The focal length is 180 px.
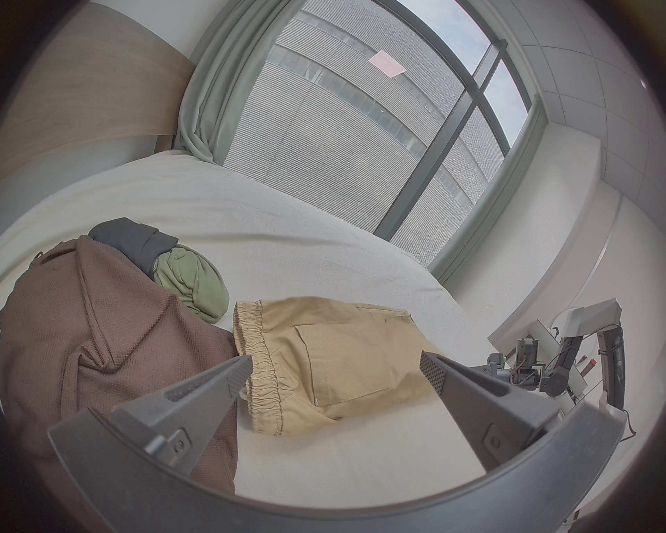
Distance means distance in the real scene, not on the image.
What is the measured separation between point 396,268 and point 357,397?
797mm

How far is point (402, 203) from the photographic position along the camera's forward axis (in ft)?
4.452

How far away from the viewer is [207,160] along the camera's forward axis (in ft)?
2.470

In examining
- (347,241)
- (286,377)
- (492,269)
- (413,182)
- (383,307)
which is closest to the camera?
(286,377)

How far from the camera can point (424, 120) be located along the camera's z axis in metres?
1.058

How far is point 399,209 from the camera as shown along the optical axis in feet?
4.520

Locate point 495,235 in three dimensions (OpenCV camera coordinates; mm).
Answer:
(1781, -346, 1539)

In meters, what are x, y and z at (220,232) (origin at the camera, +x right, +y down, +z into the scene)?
(-0.259, -0.081, 0.370)

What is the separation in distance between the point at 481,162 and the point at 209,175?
215.0 cm

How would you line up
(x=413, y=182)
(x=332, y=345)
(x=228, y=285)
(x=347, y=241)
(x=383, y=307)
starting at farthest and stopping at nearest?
(x=413, y=182) → (x=347, y=241) → (x=383, y=307) → (x=228, y=285) → (x=332, y=345)

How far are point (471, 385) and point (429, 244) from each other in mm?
1862

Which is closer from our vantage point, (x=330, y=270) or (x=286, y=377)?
(x=286, y=377)

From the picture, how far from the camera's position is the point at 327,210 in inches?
51.72

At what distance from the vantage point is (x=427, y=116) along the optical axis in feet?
3.430

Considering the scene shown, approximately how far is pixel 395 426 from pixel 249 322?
10.63 inches

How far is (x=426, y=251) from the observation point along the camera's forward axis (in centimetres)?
168.7

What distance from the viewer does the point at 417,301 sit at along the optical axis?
0.678 metres

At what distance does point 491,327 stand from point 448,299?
3.516 feet

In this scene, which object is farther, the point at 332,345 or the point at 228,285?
the point at 228,285

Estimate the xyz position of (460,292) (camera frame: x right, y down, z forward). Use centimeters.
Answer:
(143.7, 28.4, 174.9)

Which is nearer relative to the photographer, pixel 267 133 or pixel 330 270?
pixel 330 270

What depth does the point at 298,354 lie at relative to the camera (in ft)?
0.663

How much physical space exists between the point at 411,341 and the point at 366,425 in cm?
27.7
